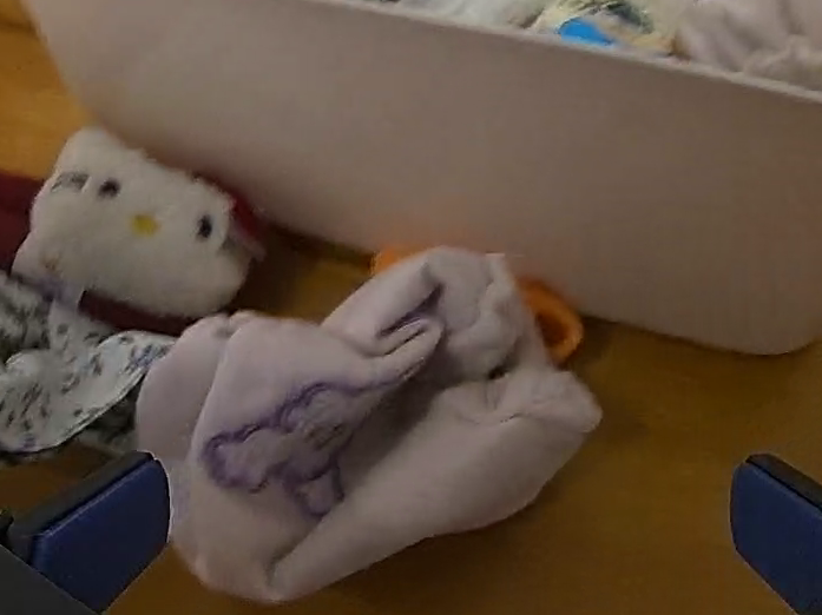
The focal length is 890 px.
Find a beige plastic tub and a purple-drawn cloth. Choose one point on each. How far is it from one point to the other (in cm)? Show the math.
Beige plastic tub: pixel (718, 210), depth: about 19.7 cm
Purple-drawn cloth: pixel (313, 449), depth: about 18.3 cm
Gap across the image: about 10.4 cm
Depth gap = 19.7 - 18.3 = 1.4 cm
Total distance = sqrt(gap across the image^2 + depth gap^2) = sqrt(10.4^2 + 1.4^2) = 10.5 cm
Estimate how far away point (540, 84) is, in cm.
18.0
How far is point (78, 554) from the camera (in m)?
0.094
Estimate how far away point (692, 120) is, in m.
0.174
